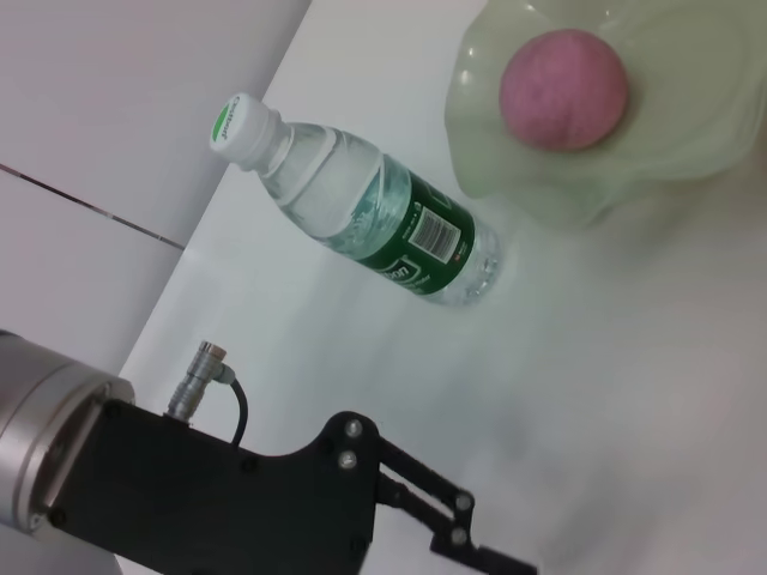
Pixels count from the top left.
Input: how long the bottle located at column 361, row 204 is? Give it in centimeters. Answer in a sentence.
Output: The estimated length of the bottle located at column 361, row 204 is 18.0 centimeters.
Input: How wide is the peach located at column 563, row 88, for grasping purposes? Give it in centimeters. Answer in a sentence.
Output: To fit around the peach located at column 563, row 88, the fingers should spread 6.7 centimeters.
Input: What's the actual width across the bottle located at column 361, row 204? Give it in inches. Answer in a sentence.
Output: In reality, the bottle located at column 361, row 204 is 2.3 inches wide.
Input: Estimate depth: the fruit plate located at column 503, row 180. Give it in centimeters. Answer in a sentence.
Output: The z-distance from the camera to the fruit plate located at column 503, row 180 is 38.9 centimeters.
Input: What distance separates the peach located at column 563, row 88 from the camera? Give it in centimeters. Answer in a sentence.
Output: The z-distance from the camera to the peach located at column 563, row 88 is 37.5 centimeters.
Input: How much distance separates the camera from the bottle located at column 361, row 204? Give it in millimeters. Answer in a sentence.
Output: The bottle located at column 361, row 204 sits 368 millimeters from the camera.
